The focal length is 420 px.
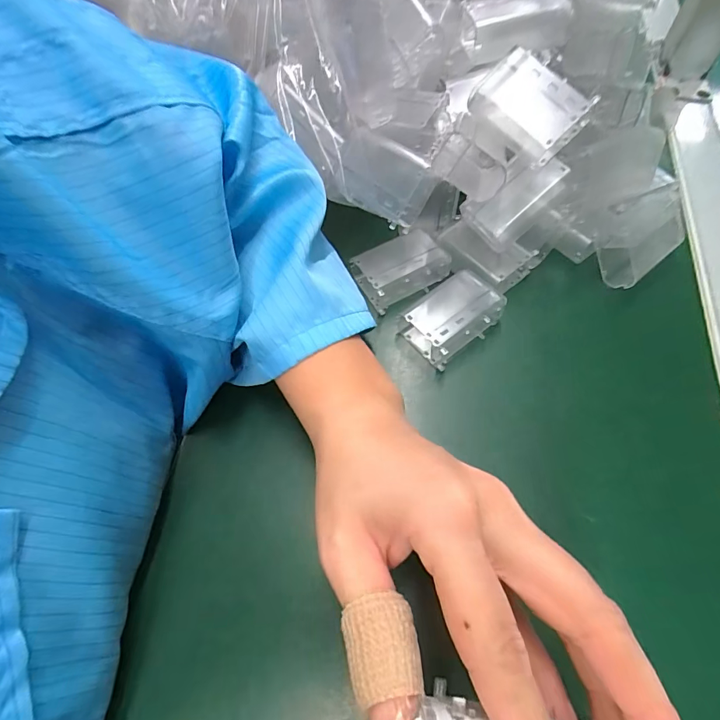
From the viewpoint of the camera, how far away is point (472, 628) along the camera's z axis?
112 millimetres

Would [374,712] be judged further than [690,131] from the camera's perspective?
No

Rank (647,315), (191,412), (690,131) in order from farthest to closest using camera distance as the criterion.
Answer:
(690,131) → (647,315) → (191,412)

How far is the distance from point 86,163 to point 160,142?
0.030 metres

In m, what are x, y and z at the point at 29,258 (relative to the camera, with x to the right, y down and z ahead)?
(-0.125, -0.038, 0.157)

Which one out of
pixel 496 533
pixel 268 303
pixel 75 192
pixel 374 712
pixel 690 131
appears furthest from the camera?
pixel 690 131

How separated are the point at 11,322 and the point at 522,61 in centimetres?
27.7

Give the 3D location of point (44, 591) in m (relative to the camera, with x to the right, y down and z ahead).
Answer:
(-0.117, 0.086, 0.154)

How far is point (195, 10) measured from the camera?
263 millimetres

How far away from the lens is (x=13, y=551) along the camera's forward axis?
0.482ft

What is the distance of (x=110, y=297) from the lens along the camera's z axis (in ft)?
0.546

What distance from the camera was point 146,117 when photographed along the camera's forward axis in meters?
0.167

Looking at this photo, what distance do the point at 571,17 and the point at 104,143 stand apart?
259 mm

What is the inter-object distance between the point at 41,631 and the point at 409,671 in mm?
135

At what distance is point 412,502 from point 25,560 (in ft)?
0.467

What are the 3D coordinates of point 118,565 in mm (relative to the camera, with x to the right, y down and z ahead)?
(-106, 90, 182)

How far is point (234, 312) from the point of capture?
202 millimetres

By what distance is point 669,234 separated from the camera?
27.6 centimetres

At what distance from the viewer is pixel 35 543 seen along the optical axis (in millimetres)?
154

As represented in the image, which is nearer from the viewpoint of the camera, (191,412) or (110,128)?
(110,128)

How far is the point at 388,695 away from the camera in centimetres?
11.4

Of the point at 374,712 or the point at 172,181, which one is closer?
the point at 374,712
